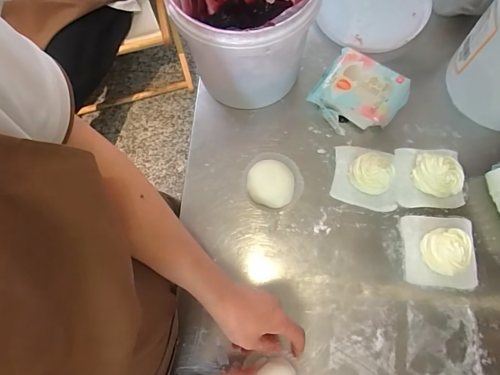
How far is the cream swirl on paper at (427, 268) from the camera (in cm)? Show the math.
Edge pixels: (403, 251), (474, 251)
True span ≈ 9.7 cm
Apparent span = 474 - 403 = 71 px
Focal length ≈ 340 px
Depth = focal length * true span / apparent span = 340 * 9.7 / 71 = 46.5 cm
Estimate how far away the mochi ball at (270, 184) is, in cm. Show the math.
Edge pixels: (270, 159), (270, 208)
True span ≈ 7.4 cm
Apparent span = 208 - 159 = 49 px
Depth = focal length * true span / apparent span = 340 * 7.4 / 49 = 51.3 cm
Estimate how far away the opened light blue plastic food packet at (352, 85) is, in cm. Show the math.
Edge pixels: (386, 66), (337, 133)
True span ≈ 13.4 cm
Apparent span = sqrt((386 - 337)^2 + (133 - 66)^2) = 83 px
Depth = focal length * true span / apparent span = 340 * 13.4 / 83 = 54.9 cm
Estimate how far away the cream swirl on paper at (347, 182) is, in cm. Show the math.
Edge pixels: (329, 191), (395, 192)
True span ≈ 9.8 cm
Apparent span = sqrt((395 - 329)^2 + (192 - 191)^2) = 66 px
Depth = focal length * true span / apparent span = 340 * 9.8 / 66 = 50.5 cm
